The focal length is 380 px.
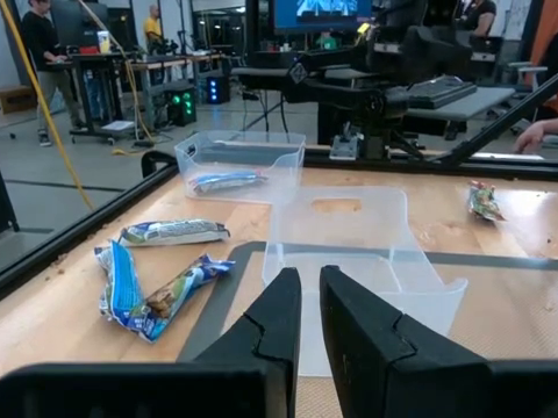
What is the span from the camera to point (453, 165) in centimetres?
70.7

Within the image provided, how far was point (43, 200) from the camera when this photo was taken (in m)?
2.834

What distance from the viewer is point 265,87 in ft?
4.223

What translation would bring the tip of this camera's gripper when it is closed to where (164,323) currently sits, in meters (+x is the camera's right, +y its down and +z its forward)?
(-0.107, 0.079, 0.213)

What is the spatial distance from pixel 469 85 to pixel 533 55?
5.467m

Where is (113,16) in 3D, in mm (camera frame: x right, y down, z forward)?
(-1808, -2096, 4055)

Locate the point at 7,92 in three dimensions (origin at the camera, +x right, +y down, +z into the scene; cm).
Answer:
(-359.0, -154.3, 486.8)

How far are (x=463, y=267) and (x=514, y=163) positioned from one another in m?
0.420

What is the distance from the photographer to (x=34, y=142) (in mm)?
4364

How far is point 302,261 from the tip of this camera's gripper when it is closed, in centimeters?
32.4

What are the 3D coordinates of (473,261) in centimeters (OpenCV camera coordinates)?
(22.2, 6.1, 43.1)

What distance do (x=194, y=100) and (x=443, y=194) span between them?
177.04 inches

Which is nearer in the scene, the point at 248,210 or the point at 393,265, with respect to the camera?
the point at 393,265

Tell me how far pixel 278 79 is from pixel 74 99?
3.889 meters

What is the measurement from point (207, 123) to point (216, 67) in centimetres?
98.3

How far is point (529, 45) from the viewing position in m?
5.584

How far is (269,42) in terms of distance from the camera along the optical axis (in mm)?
1262

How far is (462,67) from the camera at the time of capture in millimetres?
504

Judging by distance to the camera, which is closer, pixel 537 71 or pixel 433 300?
pixel 433 300

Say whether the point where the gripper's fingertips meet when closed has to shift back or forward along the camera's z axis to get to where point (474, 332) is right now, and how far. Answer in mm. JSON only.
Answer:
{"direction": "forward", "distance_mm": 216}

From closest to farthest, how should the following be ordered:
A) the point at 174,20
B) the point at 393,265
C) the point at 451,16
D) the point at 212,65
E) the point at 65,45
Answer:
the point at 393,265 → the point at 451,16 → the point at 65,45 → the point at 174,20 → the point at 212,65

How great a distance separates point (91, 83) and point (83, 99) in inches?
8.14

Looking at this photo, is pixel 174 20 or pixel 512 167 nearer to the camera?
pixel 512 167

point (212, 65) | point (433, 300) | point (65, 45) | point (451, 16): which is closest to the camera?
point (433, 300)

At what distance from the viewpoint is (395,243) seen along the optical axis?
43.0cm

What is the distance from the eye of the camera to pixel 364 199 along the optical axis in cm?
42.4

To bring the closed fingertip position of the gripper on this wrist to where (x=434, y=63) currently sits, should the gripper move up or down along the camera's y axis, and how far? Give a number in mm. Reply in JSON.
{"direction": "up", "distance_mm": 218}
